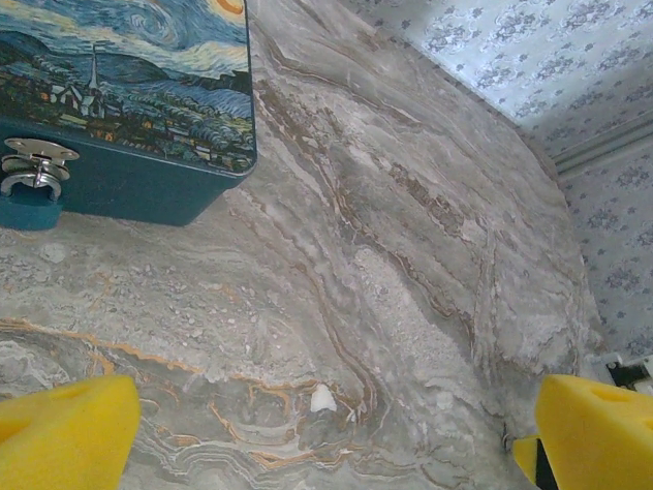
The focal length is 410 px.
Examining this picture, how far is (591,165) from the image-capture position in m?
0.753

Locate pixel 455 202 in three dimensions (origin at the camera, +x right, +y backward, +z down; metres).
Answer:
(0.151, -0.476, -0.050)

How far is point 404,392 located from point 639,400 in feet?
0.864

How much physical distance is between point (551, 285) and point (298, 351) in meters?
0.462

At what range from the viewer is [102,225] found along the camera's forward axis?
0.212 metres

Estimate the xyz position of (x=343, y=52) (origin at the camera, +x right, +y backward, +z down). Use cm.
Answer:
(1.7, -40.4, -19.3)

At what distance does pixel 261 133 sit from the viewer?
307 millimetres

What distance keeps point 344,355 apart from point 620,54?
579 millimetres

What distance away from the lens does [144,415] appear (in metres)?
0.198

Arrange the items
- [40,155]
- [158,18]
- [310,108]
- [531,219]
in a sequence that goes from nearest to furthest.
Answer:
1. [40,155]
2. [158,18]
3. [310,108]
4. [531,219]

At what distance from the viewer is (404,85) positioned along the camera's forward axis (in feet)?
1.537

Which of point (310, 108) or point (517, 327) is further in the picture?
point (517, 327)

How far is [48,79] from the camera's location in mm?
146

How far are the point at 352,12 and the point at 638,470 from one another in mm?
475

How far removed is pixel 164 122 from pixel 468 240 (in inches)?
14.97

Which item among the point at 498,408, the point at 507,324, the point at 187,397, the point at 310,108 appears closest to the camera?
the point at 187,397

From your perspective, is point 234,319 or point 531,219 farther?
point 531,219

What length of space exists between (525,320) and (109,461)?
0.508 meters

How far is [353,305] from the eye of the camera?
0.316m

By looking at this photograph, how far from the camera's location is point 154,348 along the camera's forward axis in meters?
0.210

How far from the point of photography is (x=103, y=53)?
162mm

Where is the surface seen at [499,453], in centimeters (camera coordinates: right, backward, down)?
(16.2, -37.7, 19.5)

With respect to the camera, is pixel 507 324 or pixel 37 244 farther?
pixel 507 324
